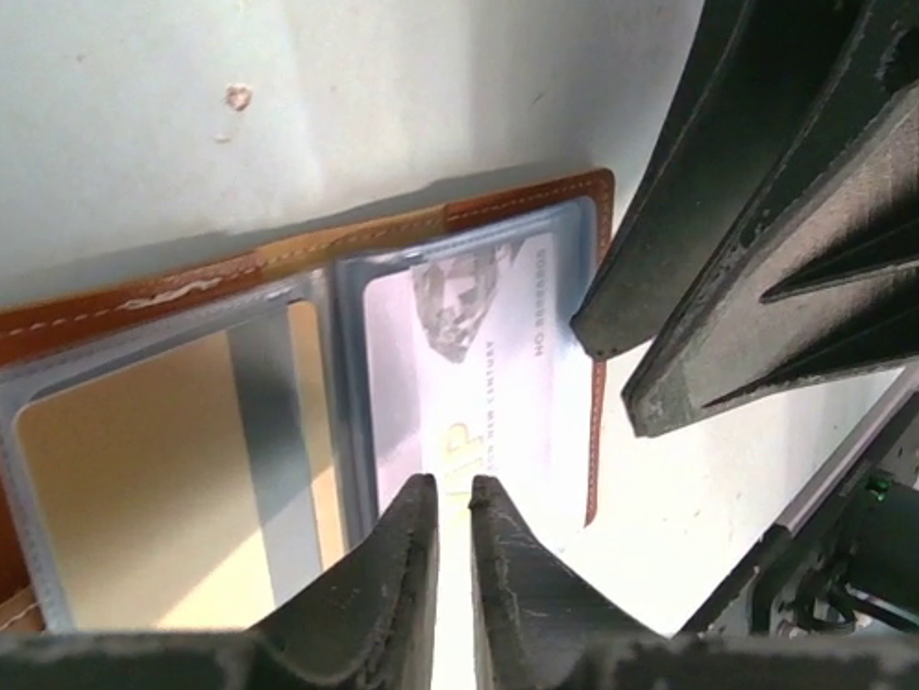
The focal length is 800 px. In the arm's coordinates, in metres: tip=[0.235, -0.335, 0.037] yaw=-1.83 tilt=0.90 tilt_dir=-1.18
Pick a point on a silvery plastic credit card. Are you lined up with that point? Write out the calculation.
Silvery plastic credit card: pixel (476, 383)
Spot straight below the gripper: (395, 463)
Gap right in the image ≈ 0.024 m
Gap up in the image ≈ 0.010 m
Image right, in the arm's axes = (cos(yaw), sin(yaw)) = (cos(-1.83), sin(-1.83)) = (-0.256, -0.967)
Image up, in the arm's axes = (-sin(yaw), cos(yaw)) = (0.967, -0.256)
Move = gap right × image right + gap up × image up = 0.024 × (-0.256, -0.967) + 0.010 × (0.967, -0.256) = (0.004, -0.026) m
New position = tip + move = (0.235, -0.335) + (0.004, -0.026) = (0.239, -0.361) m
Length of the move = √(0.004² + (-0.026)²) = 0.026 m
Lined up (within 0.02 m)? 0.026 ≥ 0.02, so no
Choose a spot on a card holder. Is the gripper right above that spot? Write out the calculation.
Card holder: pixel (252, 348)
Spot straight below the gripper: (395, 463)
Gap right in the image ≈ -0.027 m
Gap up in the image ≈ 0.030 m
Image right, in the arm's axes = (cos(yaw), sin(yaw)) = (cos(-1.83), sin(-1.83)) = (-0.256, -0.967)
Image up, in the arm's axes = (-sin(yaw), cos(yaw)) = (0.967, -0.256)
Move = gap right × image right + gap up × image up = -0.027 × (-0.256, -0.967) + 0.030 × (0.967, -0.256) = (0.036, 0.018) m
New position = tip + move = (0.235, -0.335) + (0.036, 0.018) = (0.271, -0.317) m
Length of the move = √(0.036² + 0.018²) = 0.040 m
Lined up (within 0.02 m)? 0.040 ≥ 0.02, so no
